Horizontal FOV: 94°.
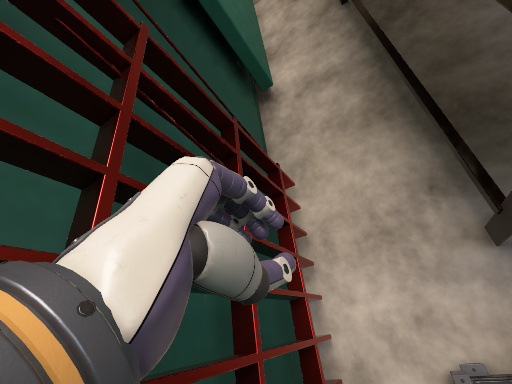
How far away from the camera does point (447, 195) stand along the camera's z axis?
881 millimetres

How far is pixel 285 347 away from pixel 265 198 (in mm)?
530

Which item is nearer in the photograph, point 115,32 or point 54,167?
point 54,167

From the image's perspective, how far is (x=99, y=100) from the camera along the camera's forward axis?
0.377m

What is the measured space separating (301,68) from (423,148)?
93.6cm

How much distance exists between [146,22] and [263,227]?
945 millimetres

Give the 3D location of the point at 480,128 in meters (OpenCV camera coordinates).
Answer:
(0.847, -0.240, 0.907)

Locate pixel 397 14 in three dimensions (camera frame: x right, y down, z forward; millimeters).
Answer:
(776, -974, 1319)

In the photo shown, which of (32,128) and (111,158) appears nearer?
(111,158)

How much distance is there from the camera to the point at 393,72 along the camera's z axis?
1194mm

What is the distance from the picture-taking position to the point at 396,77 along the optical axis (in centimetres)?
117.5

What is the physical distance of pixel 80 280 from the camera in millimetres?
64

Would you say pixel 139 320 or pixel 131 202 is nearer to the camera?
pixel 139 320

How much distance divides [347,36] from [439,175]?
103.9 cm

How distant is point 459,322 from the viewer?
0.740 meters

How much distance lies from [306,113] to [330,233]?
722 millimetres

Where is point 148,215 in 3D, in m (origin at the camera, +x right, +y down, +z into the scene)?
(-0.039, 0.009, 0.087)

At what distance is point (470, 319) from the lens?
73.0cm

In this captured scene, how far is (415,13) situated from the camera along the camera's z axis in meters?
1.259

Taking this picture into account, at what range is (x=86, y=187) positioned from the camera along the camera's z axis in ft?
1.141

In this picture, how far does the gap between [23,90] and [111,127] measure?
7.13 inches

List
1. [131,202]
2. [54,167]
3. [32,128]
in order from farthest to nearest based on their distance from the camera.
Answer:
[32,128] > [54,167] > [131,202]

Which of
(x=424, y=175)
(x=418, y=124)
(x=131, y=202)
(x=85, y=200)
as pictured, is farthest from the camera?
(x=418, y=124)
